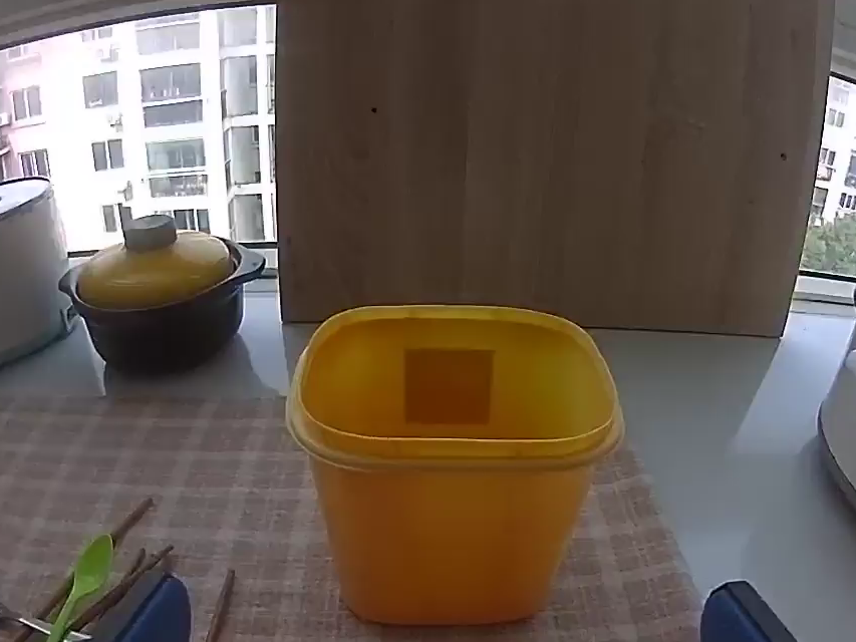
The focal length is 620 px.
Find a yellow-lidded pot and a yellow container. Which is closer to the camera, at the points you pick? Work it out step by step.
Yellow-lidded pot: at (160, 262), depth ≈ 48.1 cm
Yellow container: at (466, 521), depth ≈ 26.3 cm
Depths: 26.3 < 48.1
Closer: yellow container
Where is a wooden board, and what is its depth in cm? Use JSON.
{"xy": [538, 108], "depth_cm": 51.1}
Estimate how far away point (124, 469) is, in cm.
41.1
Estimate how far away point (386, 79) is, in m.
0.492
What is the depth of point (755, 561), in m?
0.371
